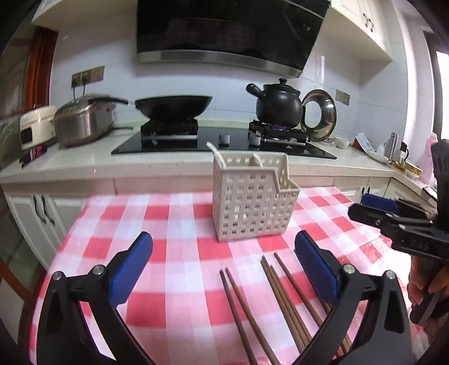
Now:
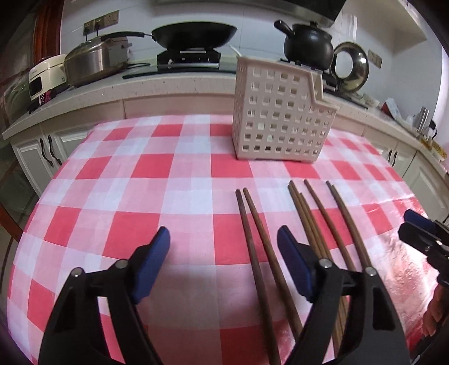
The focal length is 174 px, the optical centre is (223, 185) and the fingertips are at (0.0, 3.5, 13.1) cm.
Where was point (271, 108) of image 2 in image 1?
[243, 203]
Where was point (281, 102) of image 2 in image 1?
[251, 197]
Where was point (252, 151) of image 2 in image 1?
[230, 235]
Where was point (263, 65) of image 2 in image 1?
[235, 172]
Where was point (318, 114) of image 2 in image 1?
[283, 199]
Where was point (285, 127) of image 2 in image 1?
[255, 214]
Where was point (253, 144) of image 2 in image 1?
[231, 230]
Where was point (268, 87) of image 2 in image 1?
[240, 188]
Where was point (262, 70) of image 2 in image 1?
[234, 175]
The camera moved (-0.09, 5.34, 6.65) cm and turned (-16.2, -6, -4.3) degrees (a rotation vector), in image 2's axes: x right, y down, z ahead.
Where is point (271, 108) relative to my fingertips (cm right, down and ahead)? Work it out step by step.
Match in image 1: (243, 203)
Lens distortion: too large to triangulate
Estimated depth ~ 20.0 cm
Right of the camera ~ 6.0 cm
Down from the camera ~ -9.7 cm
From the fingertips = (right, down, depth) - fingertips = (6.0, -9.7, 20.0) - (0.0, 3.5, 13.1) = (6.0, -13.2, 6.9) cm
Is that point where the fingertips would close? no
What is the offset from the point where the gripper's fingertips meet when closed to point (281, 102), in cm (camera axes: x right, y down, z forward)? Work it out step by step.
Match in image 1: (251, 197)
Lens distortion: too large to triangulate
Estimated depth ~ 19.5 cm
Right of the camera ~ 7.4 cm
Down from the camera ~ -10.5 cm
From the fingertips = (right, down, depth) - fingertips = (7.4, -10.5, 19.5) - (0.0, 3.5, 13.1) = (7.4, -14.0, 6.4) cm
Is that point where the fingertips would close? no
